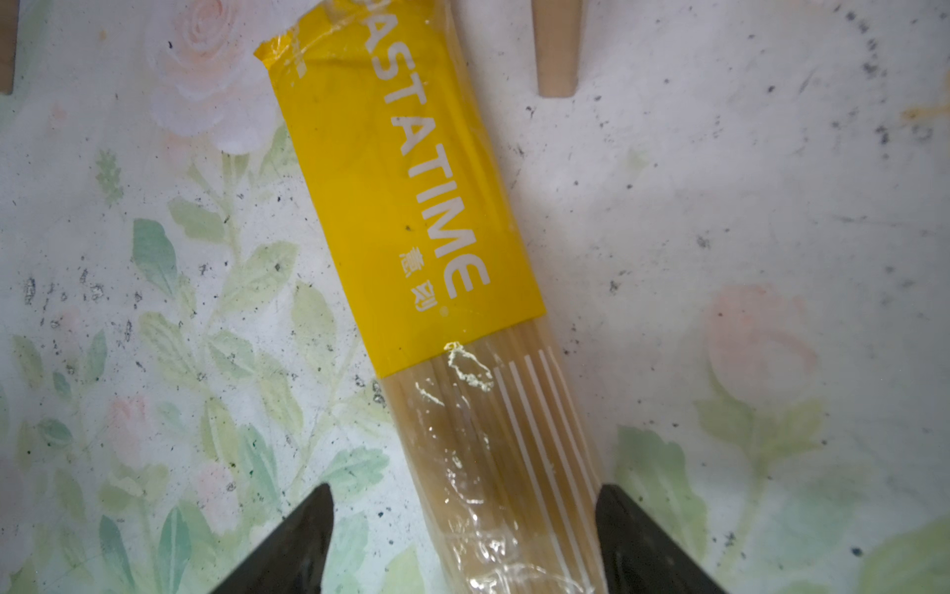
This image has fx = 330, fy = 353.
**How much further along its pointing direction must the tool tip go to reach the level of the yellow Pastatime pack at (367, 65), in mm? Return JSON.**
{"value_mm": 97}

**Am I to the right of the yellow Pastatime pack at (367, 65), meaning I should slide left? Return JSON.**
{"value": true}

